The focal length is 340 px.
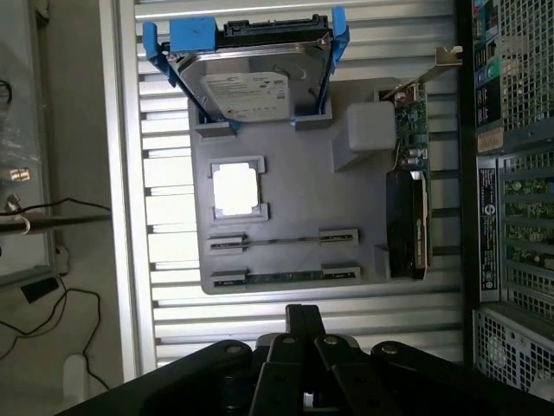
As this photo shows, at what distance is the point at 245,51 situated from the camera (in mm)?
202

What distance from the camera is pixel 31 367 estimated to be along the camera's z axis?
1.27 meters

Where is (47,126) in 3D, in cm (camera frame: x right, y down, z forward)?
(-79.3, -29.4, 116.7)

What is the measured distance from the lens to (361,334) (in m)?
0.35

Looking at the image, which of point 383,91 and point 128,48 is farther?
point 128,48

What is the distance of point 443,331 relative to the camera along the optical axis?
352mm

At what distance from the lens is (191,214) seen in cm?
35.8

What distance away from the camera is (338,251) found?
345 millimetres

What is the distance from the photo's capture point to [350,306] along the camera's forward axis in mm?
355

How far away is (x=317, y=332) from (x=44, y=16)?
5.067 ft

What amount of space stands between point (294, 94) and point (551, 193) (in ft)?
0.71

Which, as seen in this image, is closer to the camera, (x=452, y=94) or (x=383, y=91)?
(x=383, y=91)

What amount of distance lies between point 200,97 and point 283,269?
0.596 ft

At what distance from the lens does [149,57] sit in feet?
0.64

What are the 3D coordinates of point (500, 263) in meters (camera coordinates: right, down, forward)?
(0.218, 0.050, 0.328)

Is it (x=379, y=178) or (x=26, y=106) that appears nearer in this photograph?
(x=379, y=178)

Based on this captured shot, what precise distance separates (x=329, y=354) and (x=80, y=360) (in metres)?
1.46

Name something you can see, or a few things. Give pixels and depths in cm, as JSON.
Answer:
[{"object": "long thin green ram stick", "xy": [283, 277], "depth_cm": 34.0}, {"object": "square silver processor chip", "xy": [237, 188], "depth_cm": 33.5}, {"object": "case wall", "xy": [512, 172], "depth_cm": 30.8}, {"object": "upright green expansion card", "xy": [409, 200], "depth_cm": 27.6}, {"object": "grey parts stand", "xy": [293, 186], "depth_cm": 34.6}, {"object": "blue bracket", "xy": [192, 35], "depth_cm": 19.3}]
